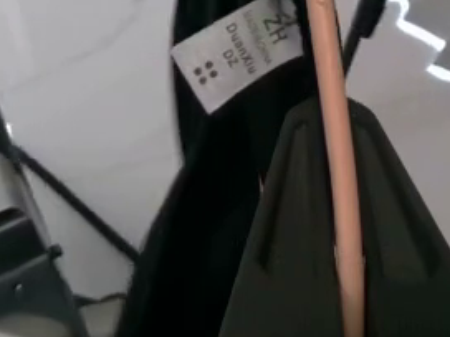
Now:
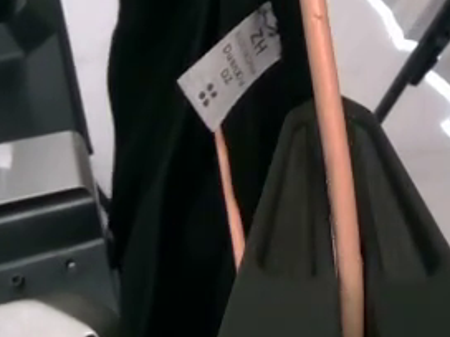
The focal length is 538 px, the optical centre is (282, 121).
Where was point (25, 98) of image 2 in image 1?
out of view
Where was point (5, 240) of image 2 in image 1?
out of view
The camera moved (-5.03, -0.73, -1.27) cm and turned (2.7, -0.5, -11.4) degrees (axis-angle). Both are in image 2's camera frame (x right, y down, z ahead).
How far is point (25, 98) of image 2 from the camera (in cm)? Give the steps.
In image 1: out of view, so can't triangulate
Depth by eye: about 40.4 cm
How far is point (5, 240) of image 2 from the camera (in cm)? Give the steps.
In image 1: out of view, so can't triangulate
Depth by eye: about 35.5 cm
